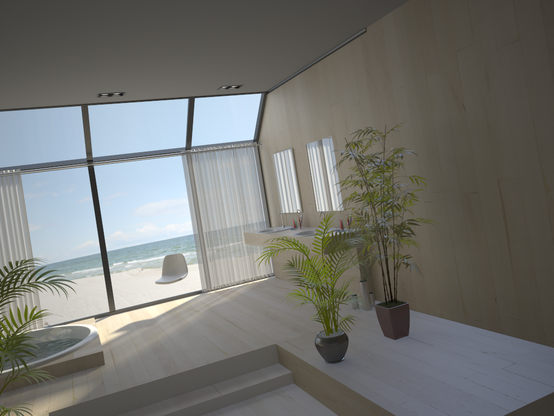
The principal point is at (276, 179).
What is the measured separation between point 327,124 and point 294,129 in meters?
0.86

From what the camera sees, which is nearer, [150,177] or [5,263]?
[5,263]

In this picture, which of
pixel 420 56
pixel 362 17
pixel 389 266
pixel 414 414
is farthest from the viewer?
pixel 389 266

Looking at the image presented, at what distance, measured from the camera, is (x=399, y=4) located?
13.5 feet

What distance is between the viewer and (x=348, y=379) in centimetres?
325

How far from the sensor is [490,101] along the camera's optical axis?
11.3 feet

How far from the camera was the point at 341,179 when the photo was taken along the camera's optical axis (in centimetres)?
543

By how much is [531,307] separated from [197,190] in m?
4.76

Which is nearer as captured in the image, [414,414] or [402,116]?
[414,414]

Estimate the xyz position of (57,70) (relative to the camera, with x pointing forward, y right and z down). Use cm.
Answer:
(446, -204, -101)

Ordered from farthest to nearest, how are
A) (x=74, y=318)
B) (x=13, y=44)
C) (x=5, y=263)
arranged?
(x=74, y=318), (x=5, y=263), (x=13, y=44)

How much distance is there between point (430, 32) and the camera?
3.89 m

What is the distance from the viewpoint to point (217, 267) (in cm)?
701

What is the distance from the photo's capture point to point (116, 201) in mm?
16400

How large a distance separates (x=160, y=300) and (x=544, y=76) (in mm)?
5547

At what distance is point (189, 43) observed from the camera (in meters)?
4.28

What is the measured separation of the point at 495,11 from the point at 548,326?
219cm

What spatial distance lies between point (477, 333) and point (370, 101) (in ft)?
7.58

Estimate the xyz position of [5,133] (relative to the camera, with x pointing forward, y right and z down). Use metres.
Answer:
(15.05, -8.53, -1.43)

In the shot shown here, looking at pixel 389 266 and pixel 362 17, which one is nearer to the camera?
pixel 362 17

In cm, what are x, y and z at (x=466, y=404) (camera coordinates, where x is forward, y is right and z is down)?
(269, 106, 126)

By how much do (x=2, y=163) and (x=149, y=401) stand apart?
44.8ft

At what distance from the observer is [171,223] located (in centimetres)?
1690
